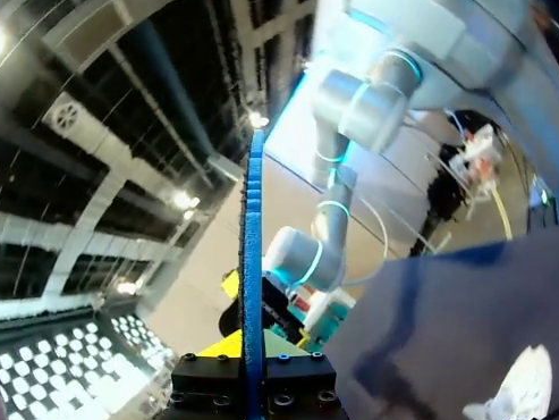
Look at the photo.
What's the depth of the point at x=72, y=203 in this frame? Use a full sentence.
From the viewpoint of this photo, the point at x=72, y=203 is 355.2 centimetres away.

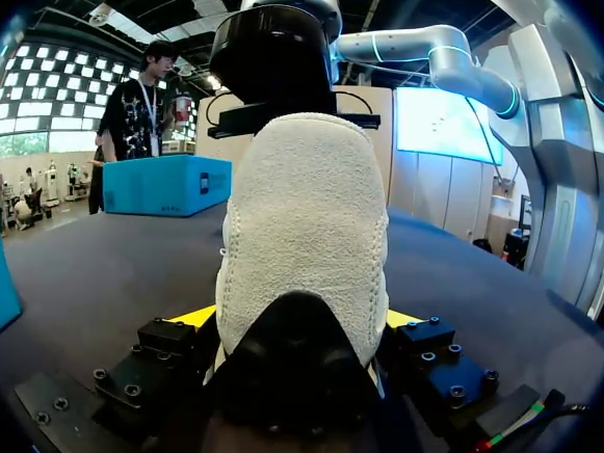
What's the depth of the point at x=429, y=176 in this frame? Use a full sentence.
From the viewpoint of this photo, the point at x=429, y=176 is 209.8 centimetres away.

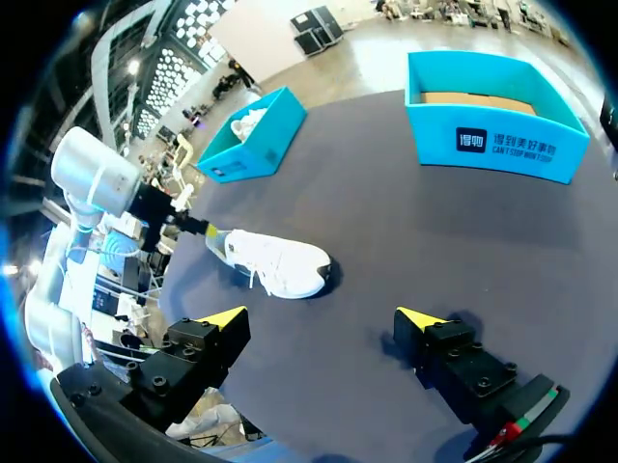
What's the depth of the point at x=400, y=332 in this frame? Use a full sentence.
From the viewpoint of this photo, the point at x=400, y=332 is 10.2 centimetres away.

